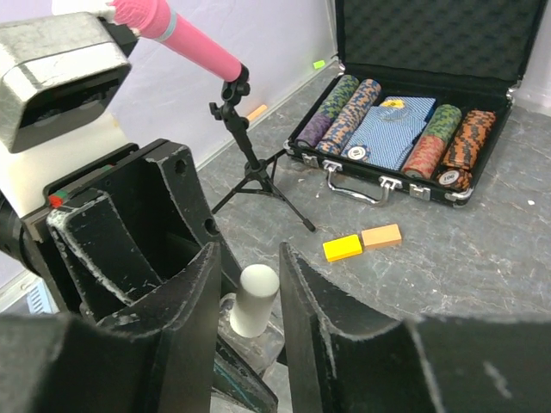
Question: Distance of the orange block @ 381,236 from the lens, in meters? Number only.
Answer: 0.522

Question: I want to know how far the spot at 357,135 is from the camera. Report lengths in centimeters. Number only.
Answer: 62.2

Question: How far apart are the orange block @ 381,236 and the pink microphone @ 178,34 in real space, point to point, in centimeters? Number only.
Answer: 35.9

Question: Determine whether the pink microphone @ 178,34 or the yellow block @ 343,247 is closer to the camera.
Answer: pink microphone

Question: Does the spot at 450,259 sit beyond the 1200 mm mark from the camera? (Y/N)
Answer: N.

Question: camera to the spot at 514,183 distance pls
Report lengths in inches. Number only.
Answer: 20.8

